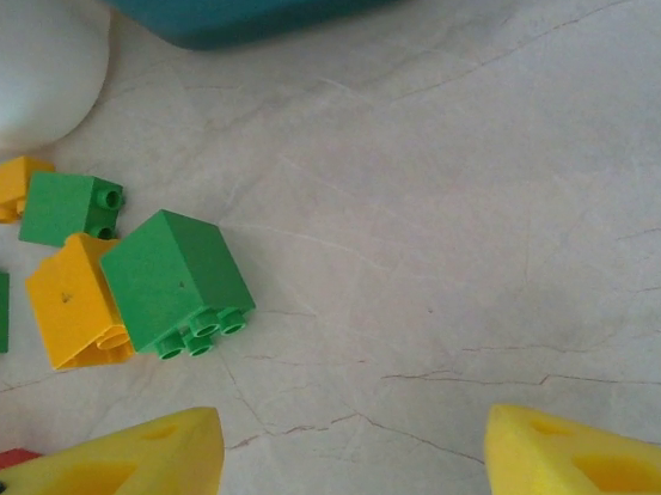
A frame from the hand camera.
Estimate depth: the point at (549, 446). No need to be exact.
The camera is 7 cm from the point at (549, 446).
Report the depth difference of the point at (18, 220) with respect to the point at (435, 417). No need to be exact.
My estimate is 8 cm.
Quick one: the point at (73, 11) or the point at (479, 384), which is farther out from the camera?
That's the point at (73, 11).
Checking: how far is the point at (482, 157) from my camera right now? No need to be exact.
Around 15 cm.
How far off is the point at (18, 220) from the point at (549, 446)? No need to be exact.
That's roughly 25 cm.
